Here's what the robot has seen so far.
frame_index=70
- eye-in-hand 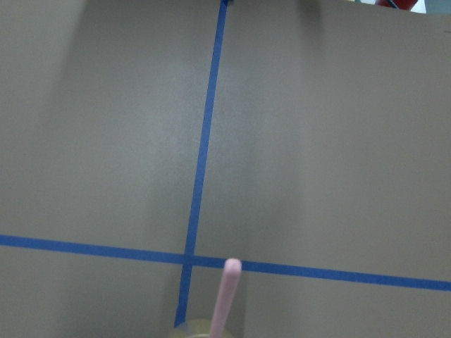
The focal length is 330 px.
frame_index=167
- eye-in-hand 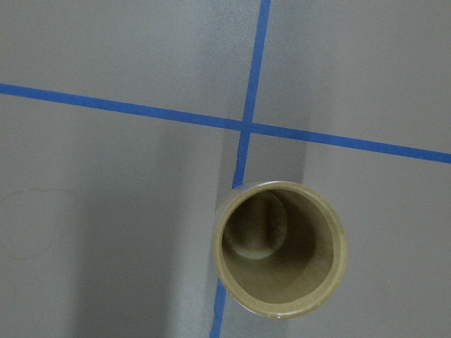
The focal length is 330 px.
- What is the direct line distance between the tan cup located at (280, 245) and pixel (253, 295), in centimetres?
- About 11.4 cm.
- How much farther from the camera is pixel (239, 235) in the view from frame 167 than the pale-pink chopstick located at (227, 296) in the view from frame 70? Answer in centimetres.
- 16.6 cm.
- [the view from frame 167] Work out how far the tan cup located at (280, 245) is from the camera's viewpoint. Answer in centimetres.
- About 31.3 cm.
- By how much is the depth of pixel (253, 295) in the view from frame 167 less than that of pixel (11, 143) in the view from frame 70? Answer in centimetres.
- 15.6 cm.
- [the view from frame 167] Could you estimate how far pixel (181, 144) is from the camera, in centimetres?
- About 32.5 cm.
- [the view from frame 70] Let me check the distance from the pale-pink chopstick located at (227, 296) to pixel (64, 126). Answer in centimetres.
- About 30.8 cm.
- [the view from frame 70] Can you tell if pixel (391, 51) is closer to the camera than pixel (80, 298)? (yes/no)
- No.
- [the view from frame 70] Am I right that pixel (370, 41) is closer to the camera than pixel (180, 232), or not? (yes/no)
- No.
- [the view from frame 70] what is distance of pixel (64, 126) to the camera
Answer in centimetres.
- About 37.4 cm.
